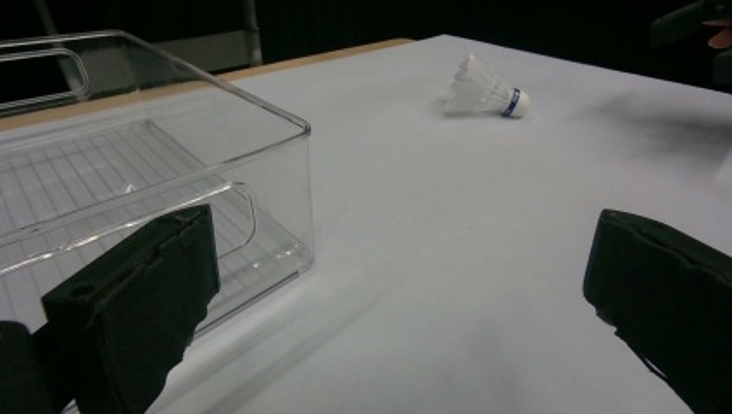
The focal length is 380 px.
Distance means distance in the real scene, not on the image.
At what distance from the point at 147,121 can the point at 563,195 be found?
35.4 cm

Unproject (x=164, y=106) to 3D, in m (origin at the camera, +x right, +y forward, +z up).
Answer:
(-0.157, 0.291, 0.079)

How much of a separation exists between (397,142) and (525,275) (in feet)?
0.540

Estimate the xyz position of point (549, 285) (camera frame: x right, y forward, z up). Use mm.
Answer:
(97, 197, -41)

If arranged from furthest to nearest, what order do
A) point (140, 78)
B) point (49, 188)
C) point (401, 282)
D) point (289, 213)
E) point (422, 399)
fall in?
point (140, 78)
point (49, 188)
point (401, 282)
point (289, 213)
point (422, 399)

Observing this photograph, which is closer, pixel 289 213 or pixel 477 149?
pixel 289 213

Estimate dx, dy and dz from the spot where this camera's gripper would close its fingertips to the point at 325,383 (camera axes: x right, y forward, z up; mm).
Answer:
(-26, 35, -63)

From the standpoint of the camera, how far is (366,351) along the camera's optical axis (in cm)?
16.1

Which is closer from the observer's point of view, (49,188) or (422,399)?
(422,399)

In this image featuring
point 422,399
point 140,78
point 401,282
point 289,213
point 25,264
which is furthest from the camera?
point 140,78

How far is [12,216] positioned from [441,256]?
0.259 metres

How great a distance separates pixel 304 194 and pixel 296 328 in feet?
0.200

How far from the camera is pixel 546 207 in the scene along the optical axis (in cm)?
25.3

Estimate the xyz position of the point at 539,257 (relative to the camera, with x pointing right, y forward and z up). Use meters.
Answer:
(0.099, 0.213, -0.029)

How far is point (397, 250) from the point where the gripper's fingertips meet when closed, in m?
0.101

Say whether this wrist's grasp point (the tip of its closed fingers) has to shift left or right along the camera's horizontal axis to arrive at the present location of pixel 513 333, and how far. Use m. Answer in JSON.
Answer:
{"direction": "right", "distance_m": 0.058}

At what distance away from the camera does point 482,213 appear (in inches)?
9.65

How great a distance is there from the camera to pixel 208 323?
0.164 meters

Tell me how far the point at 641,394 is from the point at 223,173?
7.36 inches

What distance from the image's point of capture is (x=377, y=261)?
20.6cm

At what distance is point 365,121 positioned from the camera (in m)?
0.358

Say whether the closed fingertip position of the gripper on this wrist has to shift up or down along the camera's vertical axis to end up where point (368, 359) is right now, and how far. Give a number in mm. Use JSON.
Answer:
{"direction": "down", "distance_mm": 57}

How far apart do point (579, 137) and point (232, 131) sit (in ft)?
1.007

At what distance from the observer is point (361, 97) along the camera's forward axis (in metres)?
0.410

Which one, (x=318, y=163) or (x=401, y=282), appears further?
(x=318, y=163)

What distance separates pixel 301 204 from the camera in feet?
0.561

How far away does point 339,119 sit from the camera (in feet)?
1.177
